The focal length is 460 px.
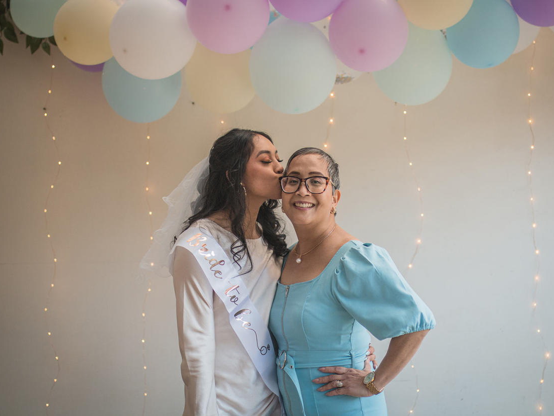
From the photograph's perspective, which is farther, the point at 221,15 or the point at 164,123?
the point at 164,123

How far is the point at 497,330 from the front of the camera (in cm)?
234

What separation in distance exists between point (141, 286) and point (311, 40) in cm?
148

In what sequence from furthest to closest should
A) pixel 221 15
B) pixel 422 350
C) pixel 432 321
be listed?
pixel 422 350 → pixel 221 15 → pixel 432 321

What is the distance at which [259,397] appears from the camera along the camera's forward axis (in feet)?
4.90

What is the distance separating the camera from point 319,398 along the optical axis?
140 cm

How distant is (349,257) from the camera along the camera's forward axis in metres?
1.37

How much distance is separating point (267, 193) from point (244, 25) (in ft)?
1.89

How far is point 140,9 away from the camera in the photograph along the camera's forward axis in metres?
1.58

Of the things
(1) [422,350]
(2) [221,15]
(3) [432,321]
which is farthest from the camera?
(1) [422,350]

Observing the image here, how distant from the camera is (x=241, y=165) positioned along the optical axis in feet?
5.30

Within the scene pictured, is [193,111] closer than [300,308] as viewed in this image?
No

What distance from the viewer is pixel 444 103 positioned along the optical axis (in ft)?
7.93

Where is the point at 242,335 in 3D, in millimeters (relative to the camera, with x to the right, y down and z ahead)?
(-110, 403, 1453)

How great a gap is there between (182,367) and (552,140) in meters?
2.16

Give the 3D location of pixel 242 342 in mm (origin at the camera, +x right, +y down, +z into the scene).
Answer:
(-110, 425, 1453)

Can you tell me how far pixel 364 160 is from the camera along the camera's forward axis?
7.86ft

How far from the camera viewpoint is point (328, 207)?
1503 millimetres

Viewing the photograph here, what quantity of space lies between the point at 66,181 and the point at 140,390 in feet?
3.70

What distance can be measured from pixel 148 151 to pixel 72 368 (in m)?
1.16

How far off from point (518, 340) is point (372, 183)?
1102 millimetres

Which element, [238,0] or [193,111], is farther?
[193,111]

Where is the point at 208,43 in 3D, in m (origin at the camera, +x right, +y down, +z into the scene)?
(-0.24, -0.57, 1.60)
